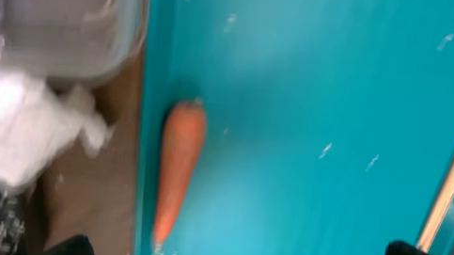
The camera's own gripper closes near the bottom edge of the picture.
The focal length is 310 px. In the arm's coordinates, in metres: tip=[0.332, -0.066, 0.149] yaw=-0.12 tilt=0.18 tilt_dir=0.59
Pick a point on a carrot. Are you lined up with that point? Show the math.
Carrot: pixel (183, 138)
Spot straight below the gripper: (211, 121)
Error right in the image ≈ -0.021 m
Error up in the image ≈ -0.004 m
Image right, in the arm's axes = (cos(yaw), sin(yaw)) = (cos(-0.12), sin(-0.12)) = (0.993, -0.120)
Image up, in the arm's axes = (-sin(yaw), cos(yaw)) = (0.120, 0.993)
Move = error right × image right + error up × image up = -0.021 × (0.993, -0.120) + (-0.004) × (0.120, 0.993) = (-0.021, -0.001) m
Target = tip + move = (0.332, -0.066) + (-0.021, -0.001) = (0.311, -0.067) m
Length of the move = √((-0.021)² + (-0.001)²) = 0.021 m
Lined up (within 0.02 m)? 0.021 ≥ 0.02, so no
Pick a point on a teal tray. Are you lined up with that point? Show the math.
Teal tray: pixel (336, 63)
Spot straight below the gripper: (211, 121)
Error right in the image ≈ 0.095 m
Error up in the image ≈ 0.045 m
Image right, in the arm's axes = (cos(yaw), sin(yaw)) = (cos(-0.12), sin(-0.12)) = (0.993, -0.120)
Image up, in the arm's axes = (-sin(yaw), cos(yaw)) = (0.120, 0.993)
Move = error right × image right + error up × image up = 0.095 × (0.993, -0.120) + 0.045 × (0.120, 0.993) = (0.100, 0.033) m
Target = tip + move = (0.332, -0.066) + (0.100, 0.033) = (0.432, -0.033) m
Length of the move = √(0.100² + 0.033²) = 0.105 m
Lined up (within 0.02 m)? 0.105 ≥ 0.02, so no
